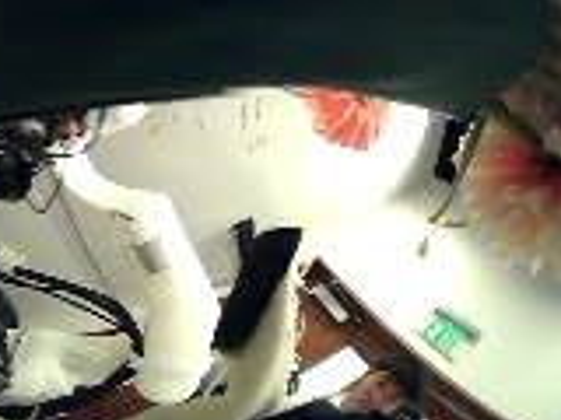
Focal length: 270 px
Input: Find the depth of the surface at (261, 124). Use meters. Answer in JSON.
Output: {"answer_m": 1.22}
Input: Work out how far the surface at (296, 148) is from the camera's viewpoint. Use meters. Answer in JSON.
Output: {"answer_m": 1.41}
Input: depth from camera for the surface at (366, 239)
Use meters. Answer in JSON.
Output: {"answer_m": 1.98}
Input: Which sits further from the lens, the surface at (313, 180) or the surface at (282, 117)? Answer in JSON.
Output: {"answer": "surface at (313, 180)"}
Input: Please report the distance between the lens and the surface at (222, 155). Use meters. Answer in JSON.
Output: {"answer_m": 1.21}
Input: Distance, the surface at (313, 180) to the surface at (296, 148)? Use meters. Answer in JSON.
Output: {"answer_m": 0.28}
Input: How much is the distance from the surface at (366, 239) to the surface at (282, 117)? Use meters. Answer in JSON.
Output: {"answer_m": 1.18}
